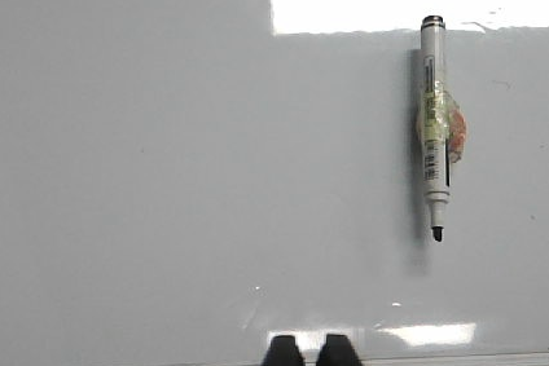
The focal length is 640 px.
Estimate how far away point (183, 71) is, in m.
0.374
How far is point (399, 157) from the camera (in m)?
0.374
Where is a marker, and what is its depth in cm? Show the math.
Pixel: (440, 122)
Edges: (440, 17), (440, 241)
Span in the image = 241 − 17 = 224 px
Real span ≈ 13.2 cm
Distance = focal length × real span ÷ span in the image = 640 × 13.2 ÷ 224 = 37.7 cm
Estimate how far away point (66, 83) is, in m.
0.364
